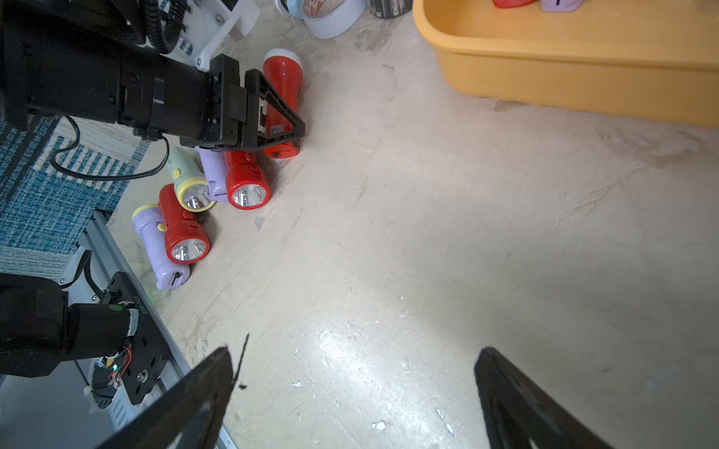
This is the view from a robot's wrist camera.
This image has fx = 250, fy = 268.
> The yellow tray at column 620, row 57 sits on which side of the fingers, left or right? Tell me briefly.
Right, no doubt.
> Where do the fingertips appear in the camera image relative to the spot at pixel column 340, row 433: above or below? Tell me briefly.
In the camera image, the fingertips are above the spot at pixel column 340, row 433.
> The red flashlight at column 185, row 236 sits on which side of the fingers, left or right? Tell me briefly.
Left, no doubt.
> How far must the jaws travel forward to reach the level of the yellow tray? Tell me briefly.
Roughly 0.091 metres.
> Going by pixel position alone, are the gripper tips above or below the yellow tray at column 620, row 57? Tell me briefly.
In the camera image, the gripper tips are below the yellow tray at column 620, row 57.
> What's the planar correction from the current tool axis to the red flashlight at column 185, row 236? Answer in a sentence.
The in-plane displacement from the gripper axis to the red flashlight at column 185, row 236 amounts to 0.208 metres left and 0.063 metres down.
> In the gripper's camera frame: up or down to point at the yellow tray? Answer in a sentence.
It has to go up to point at the yellow tray.
